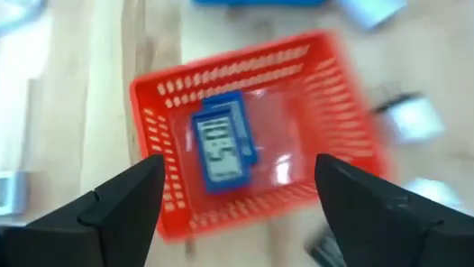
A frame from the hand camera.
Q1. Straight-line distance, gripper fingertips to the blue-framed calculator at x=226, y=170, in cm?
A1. 10.4cm from the fingertips.

